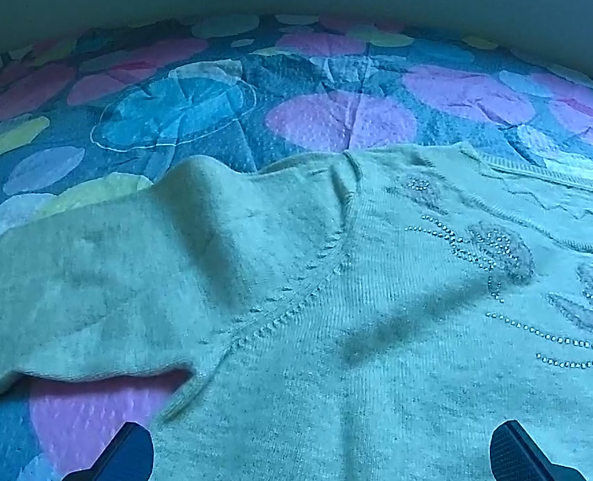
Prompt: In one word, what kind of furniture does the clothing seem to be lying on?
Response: Bed

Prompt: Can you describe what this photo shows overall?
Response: A pale knitted garment with a long sleeve is spread out on a colourful cloth covered in rounded shapes. Rows of small shiny studs and flower-like patches decorate the area near its neckline. Two dark gripper tips poke in at the bottom corners.

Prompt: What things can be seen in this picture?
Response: There is a pale knit sweater, a brightly patterned cloth under it, and two dark gripper tips.

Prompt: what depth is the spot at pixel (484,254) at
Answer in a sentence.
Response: It's 221 millimetres away.

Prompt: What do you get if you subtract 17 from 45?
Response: Subtracting 17 from 45 gives 28.

